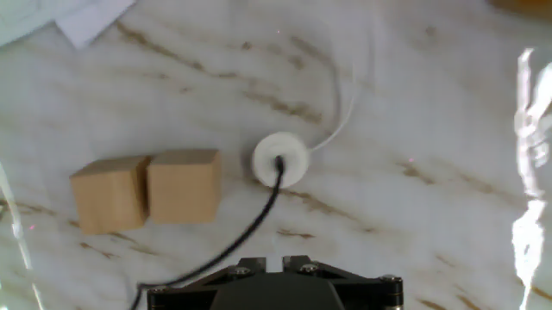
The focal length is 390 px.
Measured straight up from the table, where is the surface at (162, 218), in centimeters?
About 5.6 centimetres
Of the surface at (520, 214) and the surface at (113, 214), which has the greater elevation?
The surface at (113, 214)
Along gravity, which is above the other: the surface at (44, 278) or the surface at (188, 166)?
The surface at (188, 166)
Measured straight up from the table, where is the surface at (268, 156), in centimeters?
About 1.8 centimetres
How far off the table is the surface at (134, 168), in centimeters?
About 5.2 centimetres
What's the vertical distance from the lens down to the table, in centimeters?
About 41.0 centimetres
